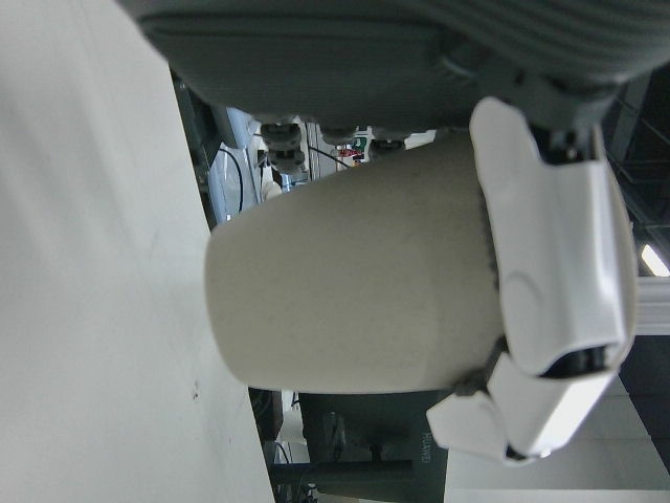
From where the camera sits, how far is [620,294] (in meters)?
0.076

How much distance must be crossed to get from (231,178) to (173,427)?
365 mm

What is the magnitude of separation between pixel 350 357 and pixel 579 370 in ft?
0.161

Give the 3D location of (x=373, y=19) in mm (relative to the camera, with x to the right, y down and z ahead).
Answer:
(5, -33, 70)

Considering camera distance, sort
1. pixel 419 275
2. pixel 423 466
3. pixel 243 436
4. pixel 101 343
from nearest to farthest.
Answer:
1. pixel 419 275
2. pixel 101 343
3. pixel 243 436
4. pixel 423 466

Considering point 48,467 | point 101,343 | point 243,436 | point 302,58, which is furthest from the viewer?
point 243,436

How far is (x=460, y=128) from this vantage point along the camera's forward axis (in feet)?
0.336

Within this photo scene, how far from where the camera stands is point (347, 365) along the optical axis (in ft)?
0.372

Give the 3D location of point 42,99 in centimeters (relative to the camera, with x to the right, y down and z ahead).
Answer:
(-16.4, -8.4, 26.9)

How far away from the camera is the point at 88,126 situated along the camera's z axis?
312mm

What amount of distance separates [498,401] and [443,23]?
7.1 centimetres

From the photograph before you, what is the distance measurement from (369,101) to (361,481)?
1092 mm

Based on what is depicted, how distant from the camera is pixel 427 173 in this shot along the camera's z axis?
0.113 m

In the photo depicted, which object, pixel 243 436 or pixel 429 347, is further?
pixel 243 436

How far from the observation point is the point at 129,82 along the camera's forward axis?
1.198 feet

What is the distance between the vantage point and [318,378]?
0.118 meters

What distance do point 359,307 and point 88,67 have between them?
0.967ft

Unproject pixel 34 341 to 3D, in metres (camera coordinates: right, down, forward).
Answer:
(-0.163, 0.049, 0.260)

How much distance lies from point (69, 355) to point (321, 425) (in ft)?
2.876

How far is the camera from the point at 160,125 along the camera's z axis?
1.368ft

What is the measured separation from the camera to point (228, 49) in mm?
78

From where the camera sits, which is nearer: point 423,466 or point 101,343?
point 101,343

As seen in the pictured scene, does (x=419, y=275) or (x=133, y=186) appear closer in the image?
(x=419, y=275)
